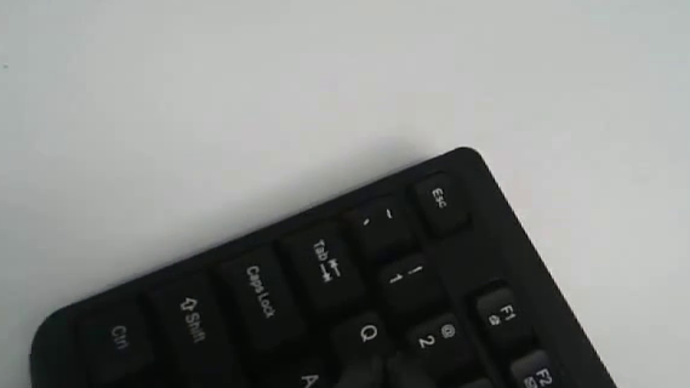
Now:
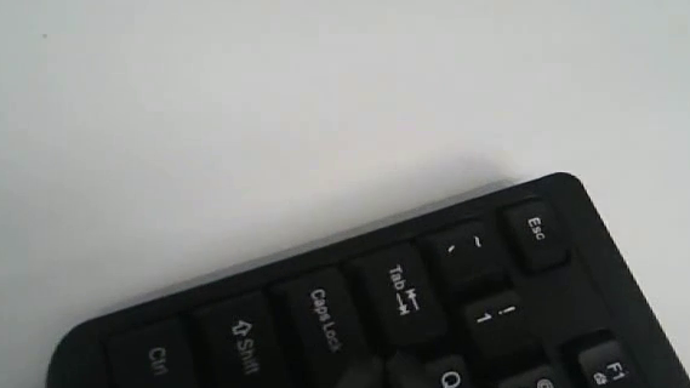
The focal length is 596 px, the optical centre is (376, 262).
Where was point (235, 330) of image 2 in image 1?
[183, 306]
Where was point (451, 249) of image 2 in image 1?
[366, 222]
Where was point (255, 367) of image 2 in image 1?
[201, 336]
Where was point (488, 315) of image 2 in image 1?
[399, 276]
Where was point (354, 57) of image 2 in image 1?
[282, 59]
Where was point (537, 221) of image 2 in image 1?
[440, 191]
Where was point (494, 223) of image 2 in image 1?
[403, 197]
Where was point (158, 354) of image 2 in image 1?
[119, 331]
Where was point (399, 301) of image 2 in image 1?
[323, 270]
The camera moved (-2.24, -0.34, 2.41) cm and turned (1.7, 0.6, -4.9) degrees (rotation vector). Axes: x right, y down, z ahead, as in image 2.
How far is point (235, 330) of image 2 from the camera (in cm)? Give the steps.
In image 1: (183, 306)
Lens distortion: small
Without the rotation = (183, 306) rotated by (-1.7, -0.6, 4.9) degrees = (172, 307)
Shift in x = 172 - 235 = -63 px
Pixels from centre = 172 - 376 = -204 px
Depth = (focal length · move right - pixels from centre · move ahead) / shift = (596 · (-2.24) - (-204) · 2.41) / (-63) = (-1335.04 - (-491.64)) / (-63) = -843.4 / (-63) = 13.4 cm
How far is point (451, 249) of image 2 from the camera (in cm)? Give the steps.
In image 1: (366, 222)
Lens distortion: small
Without the rotation = (366, 222) rotated by (-1.7, -0.6, 4.9) degrees = (362, 239)
Shift in x = 362 - 451 = -89 px
Pixels from centre = 362 - 376 = -14 px
Depth = (focal length · move right - pixels from centre · move ahead) / shift = (596 · (-2.24) - (-14) · 2.41) / (-89) = (-1335.04 - (-33.74)) / (-89) = -1301.3 / (-89) = 14.6 cm
